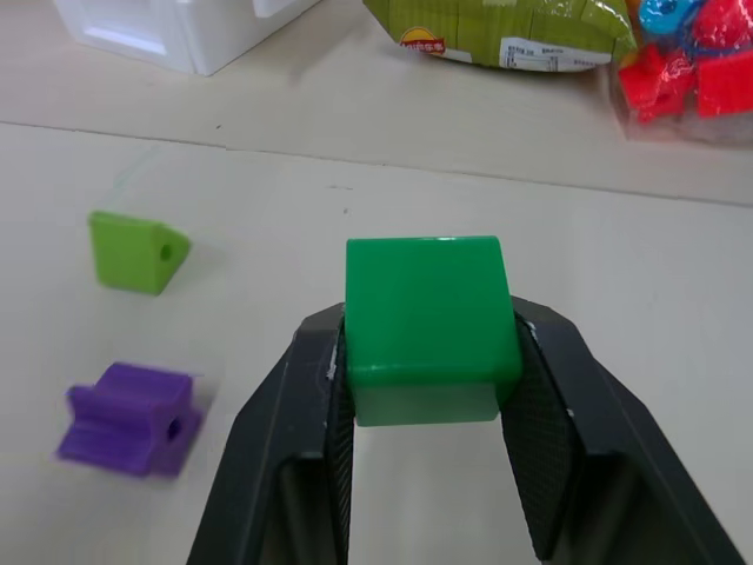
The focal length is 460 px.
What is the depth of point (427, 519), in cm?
9.1
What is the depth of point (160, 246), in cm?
18.3
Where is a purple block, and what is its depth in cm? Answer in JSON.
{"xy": [137, 423], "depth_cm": 13.2}
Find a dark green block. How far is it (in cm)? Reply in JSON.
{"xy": [430, 320], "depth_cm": 7.7}
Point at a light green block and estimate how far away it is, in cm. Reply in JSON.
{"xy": [139, 253], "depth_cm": 18.0}
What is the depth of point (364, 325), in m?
0.078
